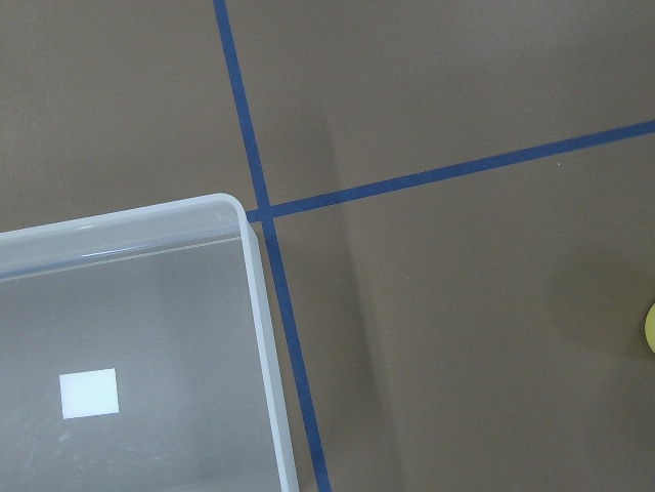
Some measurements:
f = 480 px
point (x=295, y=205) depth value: 38.8 cm.
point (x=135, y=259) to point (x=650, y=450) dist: 43.7 cm.
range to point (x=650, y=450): 37.4 cm.
